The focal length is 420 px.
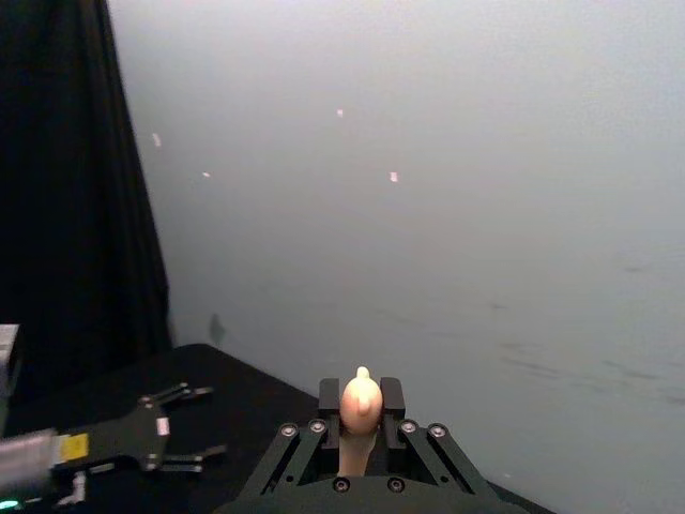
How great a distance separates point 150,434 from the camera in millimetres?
411

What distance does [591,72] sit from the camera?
1.138 ft

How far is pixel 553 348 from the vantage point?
1.374ft

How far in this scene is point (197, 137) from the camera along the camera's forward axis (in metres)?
0.78

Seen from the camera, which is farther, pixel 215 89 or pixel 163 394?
pixel 215 89

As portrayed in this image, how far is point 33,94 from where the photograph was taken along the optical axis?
84.7 centimetres

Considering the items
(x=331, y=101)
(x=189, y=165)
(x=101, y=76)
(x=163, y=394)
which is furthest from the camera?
(x=101, y=76)

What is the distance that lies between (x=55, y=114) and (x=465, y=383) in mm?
949

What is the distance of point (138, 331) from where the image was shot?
38.86 inches

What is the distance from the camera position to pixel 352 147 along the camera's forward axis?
53.7 centimetres

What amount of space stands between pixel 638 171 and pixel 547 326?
0.534 feet

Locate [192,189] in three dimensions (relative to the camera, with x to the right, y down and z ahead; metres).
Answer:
(-0.294, -0.136, 0.835)

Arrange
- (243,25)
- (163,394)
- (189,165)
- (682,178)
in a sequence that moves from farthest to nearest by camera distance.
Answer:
(189,165), (243,25), (163,394), (682,178)

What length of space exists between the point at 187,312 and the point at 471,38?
81.3cm

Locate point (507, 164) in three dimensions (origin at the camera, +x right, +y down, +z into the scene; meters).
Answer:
(0.164, -0.091, 0.410)

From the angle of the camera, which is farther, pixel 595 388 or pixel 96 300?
pixel 96 300

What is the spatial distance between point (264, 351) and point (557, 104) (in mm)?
616

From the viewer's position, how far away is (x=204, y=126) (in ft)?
2.48

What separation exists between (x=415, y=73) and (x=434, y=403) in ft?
1.30

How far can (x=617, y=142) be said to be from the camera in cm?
34.6

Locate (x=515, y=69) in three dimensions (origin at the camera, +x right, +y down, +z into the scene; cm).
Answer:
(16.2, -17.4, 38.6)

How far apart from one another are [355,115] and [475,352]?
319 millimetres
